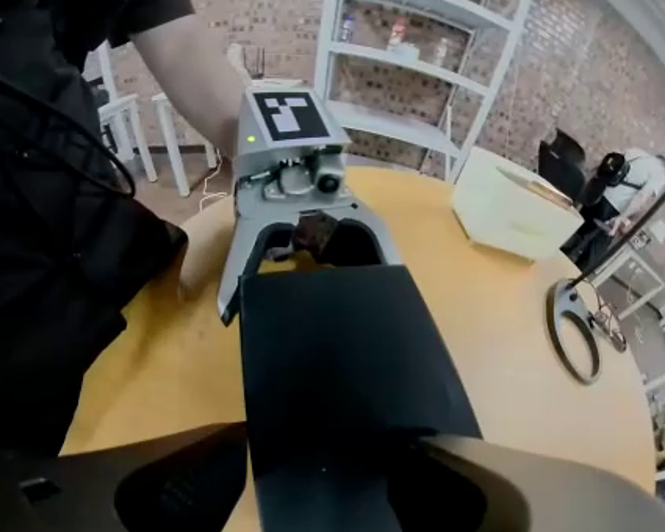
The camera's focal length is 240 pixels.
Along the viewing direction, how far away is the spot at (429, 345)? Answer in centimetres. approximately 11.9 centimeters
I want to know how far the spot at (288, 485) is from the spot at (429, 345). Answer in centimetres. approximately 9.8 centimeters
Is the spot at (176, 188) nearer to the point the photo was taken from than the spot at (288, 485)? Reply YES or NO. NO
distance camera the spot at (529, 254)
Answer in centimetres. approximately 36.2 centimeters
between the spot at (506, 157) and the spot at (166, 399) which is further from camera the spot at (506, 157)
